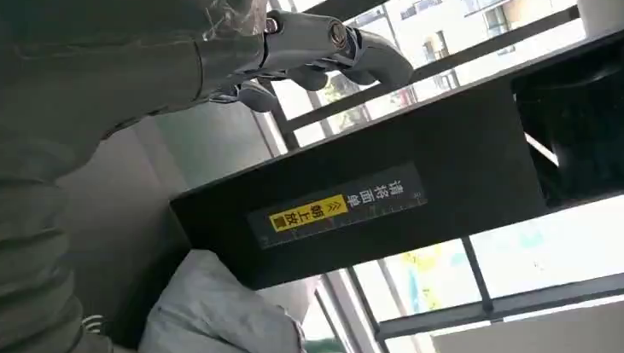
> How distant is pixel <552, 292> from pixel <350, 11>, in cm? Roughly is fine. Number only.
217
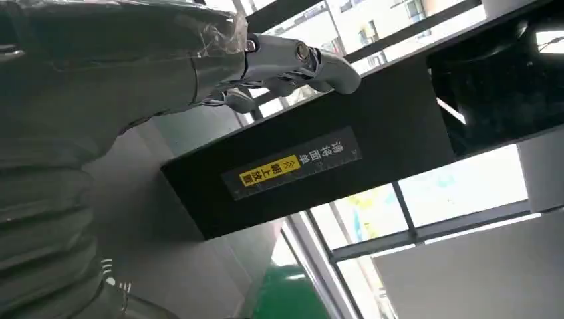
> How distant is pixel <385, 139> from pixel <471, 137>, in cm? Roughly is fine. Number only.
10
